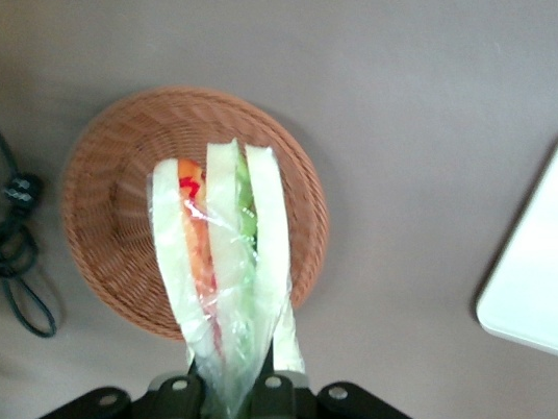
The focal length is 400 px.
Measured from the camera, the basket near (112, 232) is 496 millimetres away.
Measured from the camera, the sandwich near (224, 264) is 143 millimetres away.
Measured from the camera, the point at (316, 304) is 520 millimetres away.
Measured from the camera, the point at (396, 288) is 504 millimetres away.
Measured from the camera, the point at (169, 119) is 446 millimetres away.
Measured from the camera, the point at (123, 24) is 441 millimetres away.
